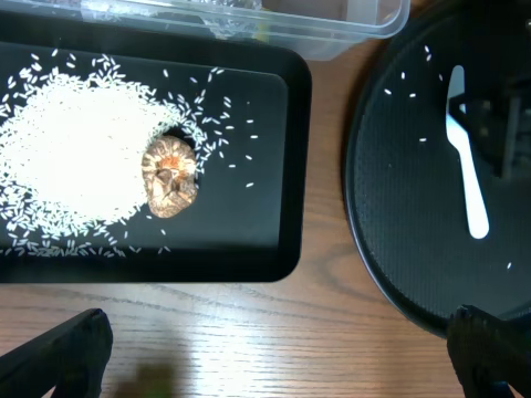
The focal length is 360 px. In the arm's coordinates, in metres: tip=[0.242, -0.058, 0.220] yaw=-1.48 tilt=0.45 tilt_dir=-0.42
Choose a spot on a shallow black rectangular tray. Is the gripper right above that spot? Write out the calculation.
Shallow black rectangular tray: pixel (235, 236)
Where the gripper would land: (219, 219)
Gap right in the image ≈ 0.013 m
Gap up in the image ≈ -0.015 m
Image right, in the arm's axes = (cos(yaw), sin(yaw)) = (cos(-1.48), sin(-1.48)) = (0.091, -0.996)
Image up, in the arm's axes = (-sin(yaw), cos(yaw)) = (0.996, 0.091)
Move = gap right · image right + gap up · image up = 0.013 · (0.091, -0.996) + (-0.015) · (0.996, 0.091) = (-0.014, -0.014) m
Target = tip + move = (0.242, -0.058) + (-0.014, -0.014) = (0.228, -0.072) m
Length of the move = √((-0.014)² + (-0.014)²) = 0.01980 m
Lined up (within 0.02 m)? 0.01980 < 0.02, so yes
